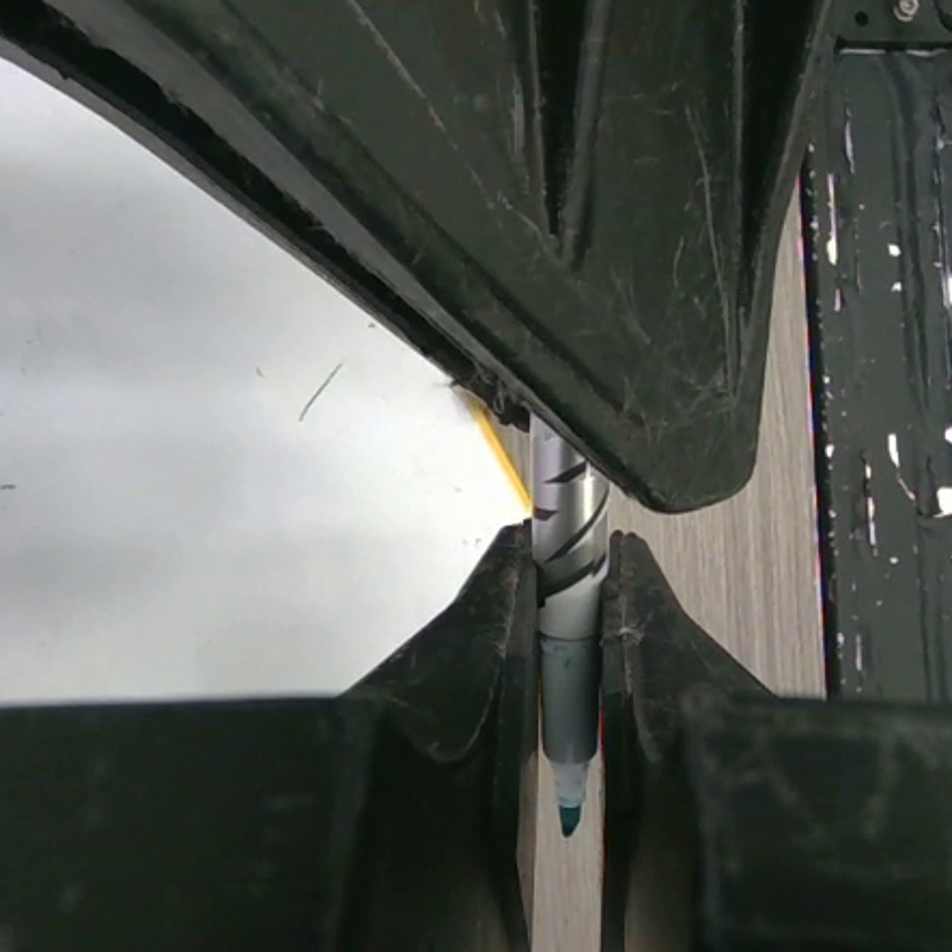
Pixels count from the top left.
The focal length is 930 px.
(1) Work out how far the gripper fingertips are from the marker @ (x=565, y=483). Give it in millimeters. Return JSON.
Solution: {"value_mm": 36}
